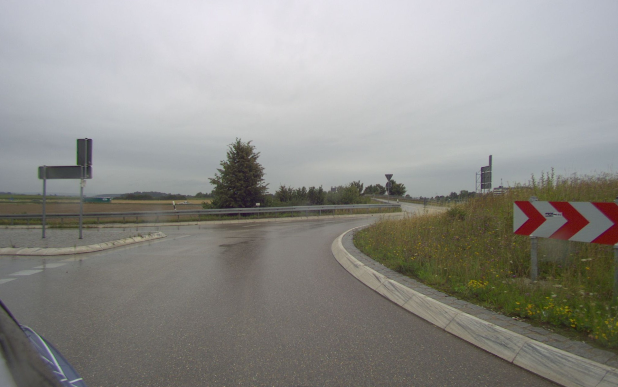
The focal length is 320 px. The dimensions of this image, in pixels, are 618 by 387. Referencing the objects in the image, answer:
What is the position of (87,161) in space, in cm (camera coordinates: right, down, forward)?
(-759, -104, 1124)

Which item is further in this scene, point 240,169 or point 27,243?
point 240,169

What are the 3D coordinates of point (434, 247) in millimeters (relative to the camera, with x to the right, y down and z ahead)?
(2720, 1110, 6698)

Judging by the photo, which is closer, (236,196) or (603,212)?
(603,212)

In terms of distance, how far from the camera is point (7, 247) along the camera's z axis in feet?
31.2

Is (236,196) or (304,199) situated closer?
(236,196)

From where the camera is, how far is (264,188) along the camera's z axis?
25.7 m

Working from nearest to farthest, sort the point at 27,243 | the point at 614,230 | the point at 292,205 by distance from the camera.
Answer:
the point at 614,230, the point at 27,243, the point at 292,205

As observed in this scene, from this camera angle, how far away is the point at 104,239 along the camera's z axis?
11.2m

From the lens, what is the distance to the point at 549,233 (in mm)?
4485

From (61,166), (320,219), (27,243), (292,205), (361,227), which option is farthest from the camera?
(292,205)

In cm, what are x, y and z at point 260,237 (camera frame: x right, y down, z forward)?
(-175, 174, 1288)

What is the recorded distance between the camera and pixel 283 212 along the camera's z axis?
74.7 feet

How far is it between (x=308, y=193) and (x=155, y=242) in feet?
62.8

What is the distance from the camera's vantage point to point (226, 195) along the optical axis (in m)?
25.3

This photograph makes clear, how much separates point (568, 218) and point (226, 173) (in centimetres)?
2334

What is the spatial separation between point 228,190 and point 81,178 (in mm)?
14433

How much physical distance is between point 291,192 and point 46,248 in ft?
76.0

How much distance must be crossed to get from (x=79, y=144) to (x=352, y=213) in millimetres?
20583

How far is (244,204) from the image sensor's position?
2621 centimetres

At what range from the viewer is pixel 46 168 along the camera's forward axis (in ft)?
37.9

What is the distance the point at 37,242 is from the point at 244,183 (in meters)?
15.5

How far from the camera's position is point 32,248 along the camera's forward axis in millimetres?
9328
